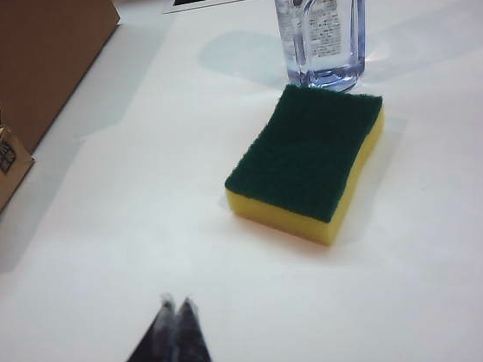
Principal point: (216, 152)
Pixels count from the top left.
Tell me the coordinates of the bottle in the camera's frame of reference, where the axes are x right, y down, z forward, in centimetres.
(7.0, -9.2, 26.8)
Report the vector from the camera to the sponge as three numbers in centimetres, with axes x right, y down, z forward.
(5.7, 0.4, 24.6)
